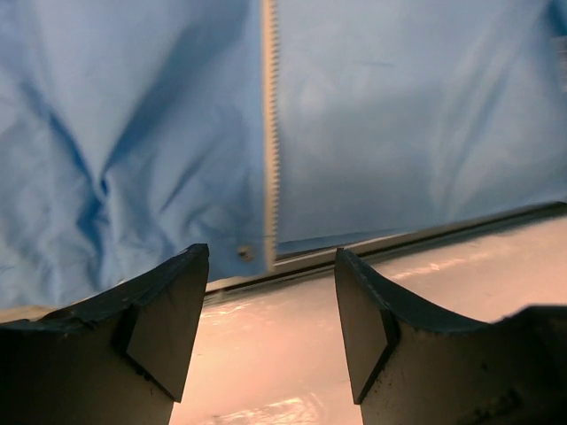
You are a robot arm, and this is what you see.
From the lens, the zipper at 269,133 is about 194mm away.
The z-distance from the camera to the surface at 25,90 is 187mm.
Measured from the camera, the surface at 50,99 is 183mm away.
